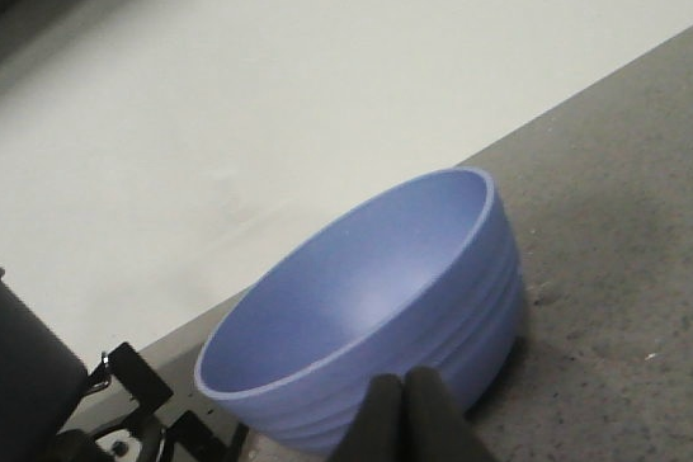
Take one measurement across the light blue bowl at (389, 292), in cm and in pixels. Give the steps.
Real size: about 13.7 cm
Opposite edges: (194, 374), (518, 266)
Size in pixels = sqrt((518 - 194)^2 + (374 - 266)^2) = 342 px
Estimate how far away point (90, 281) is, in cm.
62.6
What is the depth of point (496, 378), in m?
0.264
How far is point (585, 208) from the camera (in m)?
0.352
